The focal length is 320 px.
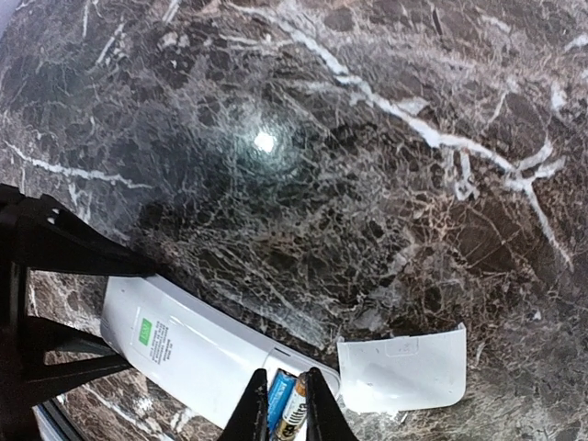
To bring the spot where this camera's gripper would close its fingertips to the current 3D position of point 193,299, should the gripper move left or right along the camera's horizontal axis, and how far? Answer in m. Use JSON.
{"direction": "left", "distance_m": 0.046}

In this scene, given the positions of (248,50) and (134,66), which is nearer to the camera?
(248,50)

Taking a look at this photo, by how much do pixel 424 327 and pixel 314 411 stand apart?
75mm

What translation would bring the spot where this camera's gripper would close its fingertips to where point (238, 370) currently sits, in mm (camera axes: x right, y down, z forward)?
(-22, 16, 37)

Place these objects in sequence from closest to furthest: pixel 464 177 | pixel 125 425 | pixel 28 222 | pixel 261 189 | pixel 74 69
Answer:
pixel 28 222, pixel 464 177, pixel 261 189, pixel 125 425, pixel 74 69

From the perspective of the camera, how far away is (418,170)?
12.4 centimetres

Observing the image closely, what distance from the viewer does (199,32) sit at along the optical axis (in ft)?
0.539

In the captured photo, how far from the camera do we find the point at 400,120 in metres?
0.127

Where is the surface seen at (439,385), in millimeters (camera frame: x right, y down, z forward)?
(64, 68, 108)

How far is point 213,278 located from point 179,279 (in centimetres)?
2.2

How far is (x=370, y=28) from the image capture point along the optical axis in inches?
5.15

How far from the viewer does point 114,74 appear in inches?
7.46

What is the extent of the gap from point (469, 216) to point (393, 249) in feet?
0.117

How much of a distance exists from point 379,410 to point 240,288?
0.087 metres

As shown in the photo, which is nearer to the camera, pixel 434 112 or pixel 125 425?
pixel 434 112

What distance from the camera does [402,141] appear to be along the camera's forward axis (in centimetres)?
12.6

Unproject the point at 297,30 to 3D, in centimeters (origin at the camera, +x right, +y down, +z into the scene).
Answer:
(0.6, -9.9, 14.3)

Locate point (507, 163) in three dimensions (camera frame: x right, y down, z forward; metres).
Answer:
(0.095, -0.025, 0.111)

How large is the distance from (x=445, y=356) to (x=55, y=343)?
0.211 metres

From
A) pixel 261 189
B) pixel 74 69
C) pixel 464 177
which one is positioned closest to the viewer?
pixel 464 177

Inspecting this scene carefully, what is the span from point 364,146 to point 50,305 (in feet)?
0.891

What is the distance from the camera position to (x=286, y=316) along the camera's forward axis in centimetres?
14.2

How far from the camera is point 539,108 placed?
0.342 ft

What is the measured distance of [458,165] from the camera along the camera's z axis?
0.118m

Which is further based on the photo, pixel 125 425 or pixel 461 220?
pixel 125 425

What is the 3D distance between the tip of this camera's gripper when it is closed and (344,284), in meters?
0.053

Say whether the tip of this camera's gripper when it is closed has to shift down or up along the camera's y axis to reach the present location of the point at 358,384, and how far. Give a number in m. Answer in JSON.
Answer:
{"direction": "down", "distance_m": 0.018}
